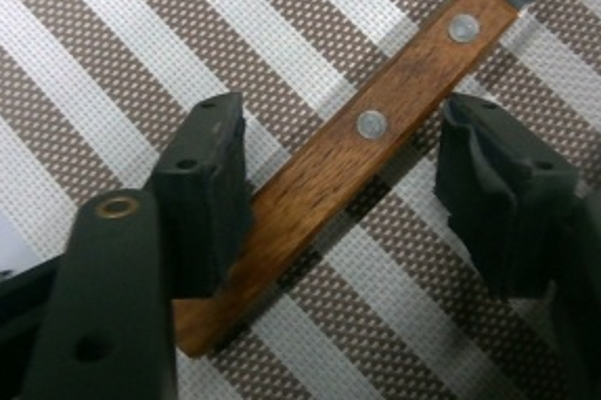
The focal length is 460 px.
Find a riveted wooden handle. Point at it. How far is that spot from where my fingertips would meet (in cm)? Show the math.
Where the fingertips would meet: at (353, 174), depth ~ 11.2 cm
Riveted wooden handle: at (306, 193), depth ~ 10.1 cm
Ahead = object depth - fingertip depth = 10.1 - 11.2 = -1.1 cm
Right of the fingertips ~ -1.1 cm
Down from the fingertips ~ 0.4 cm
Distance = sqrt(ahead**2 + right**2 + down**2) = sqrt((-1.1)**2 + (-1.1)**2 + 0.4**2) = 1.6 cm
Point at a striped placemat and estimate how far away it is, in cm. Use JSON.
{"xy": [72, 13], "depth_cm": 11.5}
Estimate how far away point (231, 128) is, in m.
0.09
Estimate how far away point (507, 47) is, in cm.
11.2
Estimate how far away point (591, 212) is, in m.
0.06
